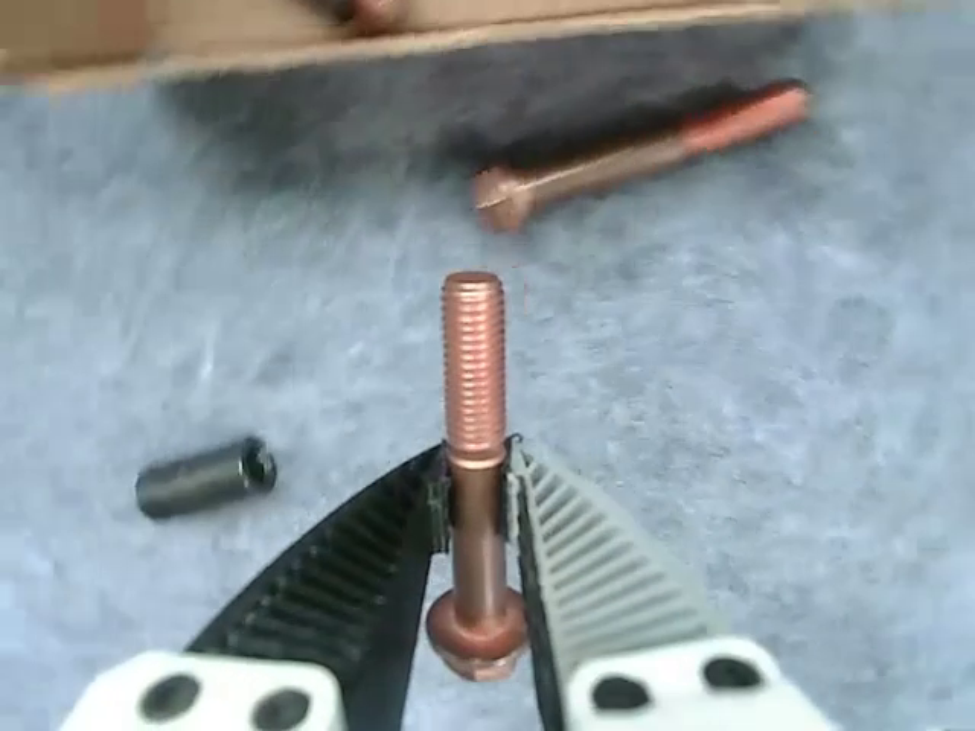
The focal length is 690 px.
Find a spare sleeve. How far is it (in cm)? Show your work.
Location: (206, 475)
Edges: (196, 452), (213, 506)
Span in pixels = √((213 − 196)² + (506 − 452)²) = 57 px
True span ≈ 1.6 cm
Distance from the camera = focal length × true span ÷ span in pixels = 690 × 1.6 ÷ 57 = 19.4 cm
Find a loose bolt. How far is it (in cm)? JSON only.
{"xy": [640, 148], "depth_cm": 16.2}
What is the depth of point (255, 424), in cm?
19.7
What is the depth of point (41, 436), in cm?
20.1
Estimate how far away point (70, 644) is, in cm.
23.4
